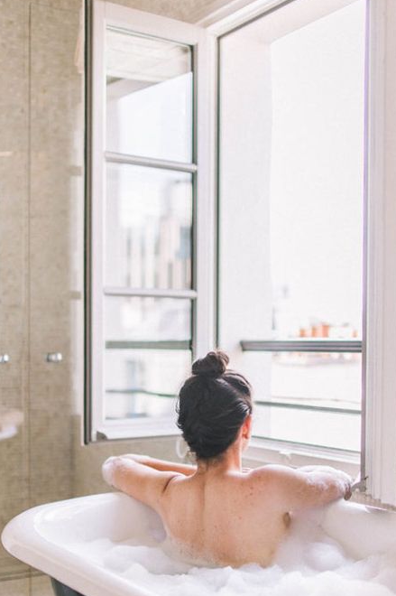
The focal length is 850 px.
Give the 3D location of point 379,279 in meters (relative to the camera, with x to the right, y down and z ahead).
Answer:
(0.47, -0.05, 2.22)

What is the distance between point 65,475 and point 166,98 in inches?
60.5

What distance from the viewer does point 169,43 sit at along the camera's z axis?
3430mm

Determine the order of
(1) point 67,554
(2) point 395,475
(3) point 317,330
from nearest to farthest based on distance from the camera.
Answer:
(1) point 67,554
(2) point 395,475
(3) point 317,330

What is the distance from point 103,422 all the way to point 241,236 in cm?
100

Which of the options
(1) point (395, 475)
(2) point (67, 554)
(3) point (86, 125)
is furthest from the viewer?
(3) point (86, 125)

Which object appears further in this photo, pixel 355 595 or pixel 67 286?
pixel 67 286

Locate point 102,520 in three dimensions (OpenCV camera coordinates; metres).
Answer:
(-0.27, 0.62, 2.34)

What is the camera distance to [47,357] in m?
3.41

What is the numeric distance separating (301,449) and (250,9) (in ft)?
5.45

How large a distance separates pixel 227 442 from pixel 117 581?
602mm

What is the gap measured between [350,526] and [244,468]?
1071 millimetres

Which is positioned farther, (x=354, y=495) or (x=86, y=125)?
(x=86, y=125)

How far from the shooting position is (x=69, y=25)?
3.51 m

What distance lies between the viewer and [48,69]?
11.0ft

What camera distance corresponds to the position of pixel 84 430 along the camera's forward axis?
311 cm

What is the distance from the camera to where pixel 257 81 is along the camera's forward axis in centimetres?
369

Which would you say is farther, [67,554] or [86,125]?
[86,125]

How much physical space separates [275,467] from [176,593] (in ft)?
1.41

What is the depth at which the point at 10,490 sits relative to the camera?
372 centimetres

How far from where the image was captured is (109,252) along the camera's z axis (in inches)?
128

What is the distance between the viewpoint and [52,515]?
7.29 ft

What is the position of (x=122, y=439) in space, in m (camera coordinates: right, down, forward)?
(-0.28, 0.53, 3.17)
